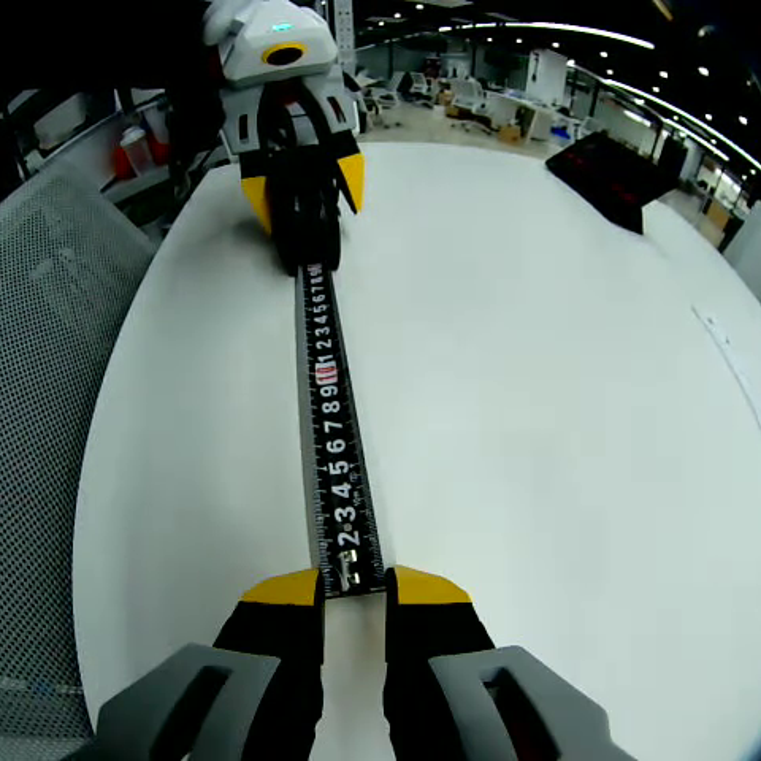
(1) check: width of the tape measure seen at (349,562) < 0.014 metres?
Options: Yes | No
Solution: No
